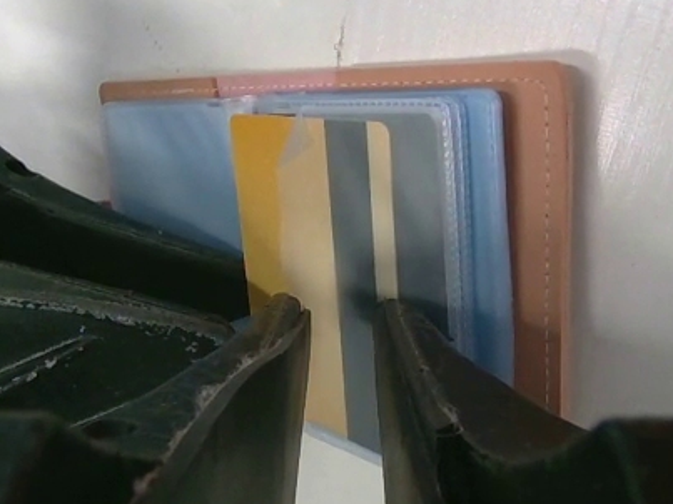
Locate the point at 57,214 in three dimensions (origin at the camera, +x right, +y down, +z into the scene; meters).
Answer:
(-0.077, -0.010, 0.182)

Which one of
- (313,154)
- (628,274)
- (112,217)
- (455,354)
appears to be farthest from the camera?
(112,217)

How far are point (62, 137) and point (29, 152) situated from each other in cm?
3.0

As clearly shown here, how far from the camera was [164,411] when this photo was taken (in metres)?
0.08

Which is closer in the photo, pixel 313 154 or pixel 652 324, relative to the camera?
pixel 652 324

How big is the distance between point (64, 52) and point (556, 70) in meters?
0.18

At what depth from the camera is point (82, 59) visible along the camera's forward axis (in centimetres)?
22.7

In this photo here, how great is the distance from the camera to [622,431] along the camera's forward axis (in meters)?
0.03

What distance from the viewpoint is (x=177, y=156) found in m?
0.19

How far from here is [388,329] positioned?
120mm

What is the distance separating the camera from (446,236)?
5.30 inches

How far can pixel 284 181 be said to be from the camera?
163 mm

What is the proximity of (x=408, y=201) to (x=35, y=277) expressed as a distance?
9.0cm

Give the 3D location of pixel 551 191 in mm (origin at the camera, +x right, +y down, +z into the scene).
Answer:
(41, -12, 123)

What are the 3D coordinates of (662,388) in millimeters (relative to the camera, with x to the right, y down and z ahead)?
(63, 26, 126)

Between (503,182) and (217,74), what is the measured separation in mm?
95

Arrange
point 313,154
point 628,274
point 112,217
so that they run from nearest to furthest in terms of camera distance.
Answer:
point 628,274 → point 313,154 → point 112,217

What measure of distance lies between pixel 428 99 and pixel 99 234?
102 millimetres

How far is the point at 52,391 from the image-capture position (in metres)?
0.16

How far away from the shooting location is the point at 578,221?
0.13m

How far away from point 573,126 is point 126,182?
146 millimetres

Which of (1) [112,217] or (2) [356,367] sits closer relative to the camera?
(2) [356,367]

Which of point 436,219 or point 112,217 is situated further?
point 112,217
